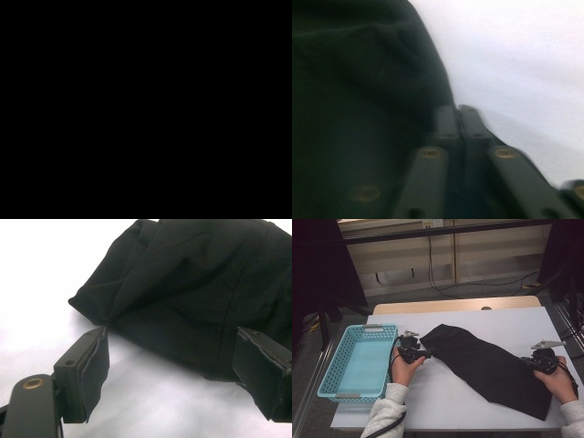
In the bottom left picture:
How far would I have to move to get from the cloth at (195, 288) to pixel (75, 316) in a straight line in centimetres?
=> Around 9cm, point to point.
Which lies at the greater depth: pixel (74, 264) or pixel (75, 316)?
=> Pixel (74, 264) is the more distant one.
How much more remote from the camera is pixel (133, 361) than pixel (68, 375) in centimetres?
=> 7cm more distance.
the cloth at (195, 288) further than 34cm from cam
=> nope
Less than 6cm between the lens and pixel (130, 317)?
=> nope
What depth does the camera see pixel (213, 313) at in centimetres?
=> Around 14cm.
